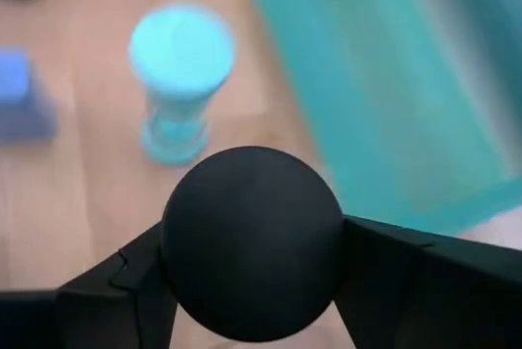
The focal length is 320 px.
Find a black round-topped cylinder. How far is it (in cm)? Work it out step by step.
Position in the image: (253, 218)
Opposite edges: (163, 239), (339, 249)
Size in pixels = √((339 - 163)² + (249 - 239)²) = 176 px
Real size ≈ 4.4 cm
Depth = focal length × real size / size in pixels = 320 × 4.4 / 176 = 8.0 cm
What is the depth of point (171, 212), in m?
0.077
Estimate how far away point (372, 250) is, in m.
0.070
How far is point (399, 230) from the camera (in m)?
0.074
